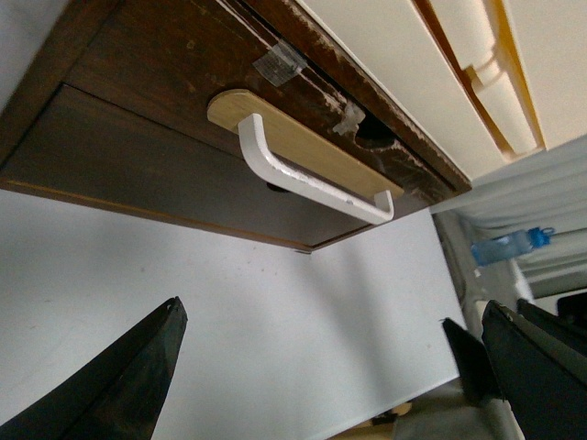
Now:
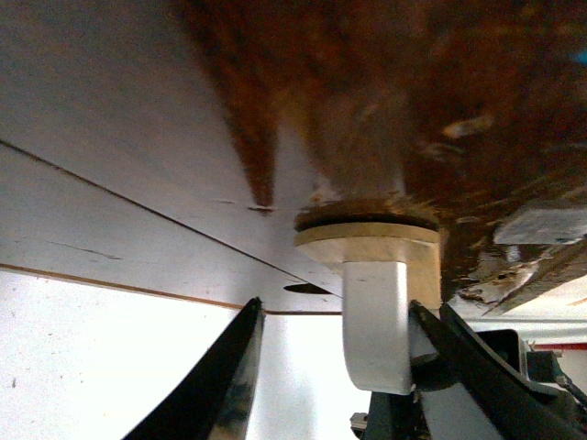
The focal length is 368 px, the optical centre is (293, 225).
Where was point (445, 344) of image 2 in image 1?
on the gripper
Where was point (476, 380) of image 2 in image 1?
on the gripper
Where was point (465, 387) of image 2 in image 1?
on the gripper
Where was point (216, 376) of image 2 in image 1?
on the gripper
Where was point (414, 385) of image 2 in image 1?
on the gripper
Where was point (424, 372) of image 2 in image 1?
on the gripper
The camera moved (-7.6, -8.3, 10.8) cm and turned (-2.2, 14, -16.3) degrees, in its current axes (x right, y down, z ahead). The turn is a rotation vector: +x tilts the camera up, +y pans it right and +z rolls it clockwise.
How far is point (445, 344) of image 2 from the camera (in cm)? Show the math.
In image 1: it moves with the camera, so can't triangulate
Depth ≈ 7.9 cm
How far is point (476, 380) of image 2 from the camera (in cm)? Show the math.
In image 1: it moves with the camera, so can't triangulate
Depth ≈ 7.0 cm
